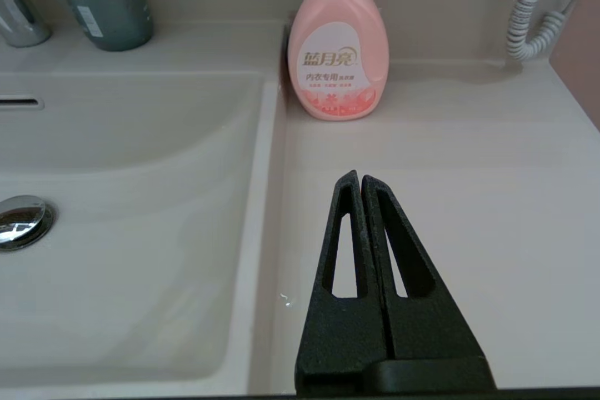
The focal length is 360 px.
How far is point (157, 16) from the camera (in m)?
0.45
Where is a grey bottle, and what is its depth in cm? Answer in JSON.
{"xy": [114, 20], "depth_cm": 38.4}
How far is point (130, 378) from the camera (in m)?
0.29
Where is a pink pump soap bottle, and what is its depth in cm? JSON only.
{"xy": [339, 50], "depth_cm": 35.3}
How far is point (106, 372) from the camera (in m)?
0.30
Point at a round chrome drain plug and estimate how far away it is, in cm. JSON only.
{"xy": [15, 223], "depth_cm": 39.4}
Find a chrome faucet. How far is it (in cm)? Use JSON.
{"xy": [18, 32], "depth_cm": 40.0}
